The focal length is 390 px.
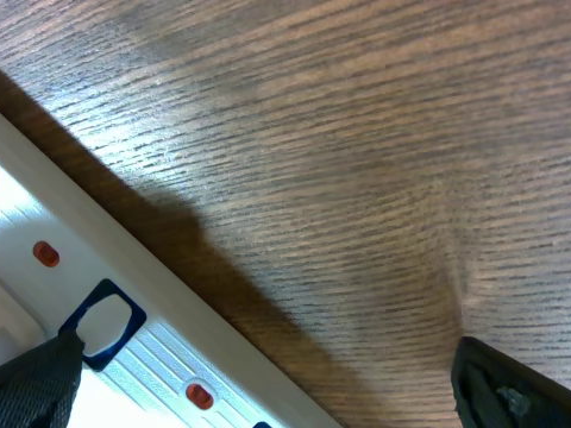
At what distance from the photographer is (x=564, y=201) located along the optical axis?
8.7 centimetres

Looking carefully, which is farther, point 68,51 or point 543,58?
point 68,51

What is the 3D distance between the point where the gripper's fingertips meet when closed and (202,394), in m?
0.02

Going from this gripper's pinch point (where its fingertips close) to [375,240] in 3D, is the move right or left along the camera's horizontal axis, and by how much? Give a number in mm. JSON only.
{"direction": "right", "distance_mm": 27}

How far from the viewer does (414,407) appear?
108 millimetres

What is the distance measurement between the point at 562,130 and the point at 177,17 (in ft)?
0.30

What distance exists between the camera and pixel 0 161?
9.6 centimetres

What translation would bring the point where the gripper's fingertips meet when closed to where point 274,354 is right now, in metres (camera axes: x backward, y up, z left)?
(-0.019, -0.007, -0.001)

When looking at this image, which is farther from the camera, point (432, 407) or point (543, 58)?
point (432, 407)

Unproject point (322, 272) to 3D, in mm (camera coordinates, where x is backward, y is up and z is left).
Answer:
(-104, -16, -10)

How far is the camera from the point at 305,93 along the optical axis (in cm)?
9.3

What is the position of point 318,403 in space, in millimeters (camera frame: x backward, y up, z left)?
(-115, -56, -10)

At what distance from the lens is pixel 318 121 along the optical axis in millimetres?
94

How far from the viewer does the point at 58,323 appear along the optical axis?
0.10 metres

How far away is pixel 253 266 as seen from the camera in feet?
0.35

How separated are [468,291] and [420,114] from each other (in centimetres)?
4.5

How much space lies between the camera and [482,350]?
0.09 meters

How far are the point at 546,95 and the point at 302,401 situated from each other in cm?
9.6

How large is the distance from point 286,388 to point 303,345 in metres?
0.01

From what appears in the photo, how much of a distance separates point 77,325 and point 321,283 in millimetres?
64

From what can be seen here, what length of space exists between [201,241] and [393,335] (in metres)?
0.06

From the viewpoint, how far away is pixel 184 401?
9.7 centimetres

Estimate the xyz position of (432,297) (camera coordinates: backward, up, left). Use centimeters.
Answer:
(-9.9, -2.1, -3.7)

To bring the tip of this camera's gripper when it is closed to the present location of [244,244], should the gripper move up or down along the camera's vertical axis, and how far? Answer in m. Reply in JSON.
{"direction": "up", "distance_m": 0.026}
